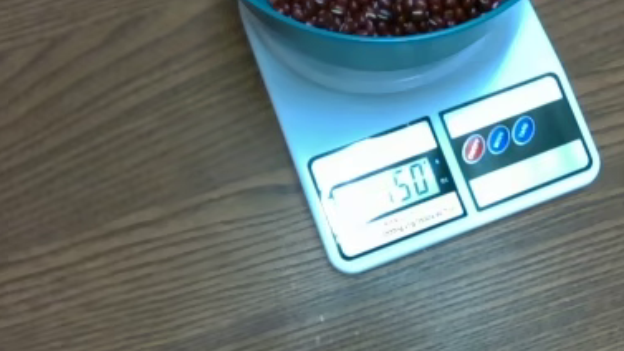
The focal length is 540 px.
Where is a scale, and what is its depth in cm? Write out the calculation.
Position in the image: (442, 144)
Endpoints: (287, 143), (551, 46)
Size in pixels = √((551 − 287)² + (143 − 46)²) = 281 px
Actual size ≈ 15.1 cm
Depth = focal length × actual size ÷ size in pixels = 540 × 15.1 ÷ 281 = 29.0 cm
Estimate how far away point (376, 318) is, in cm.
27.9
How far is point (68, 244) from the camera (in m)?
0.286
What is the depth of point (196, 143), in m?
0.300
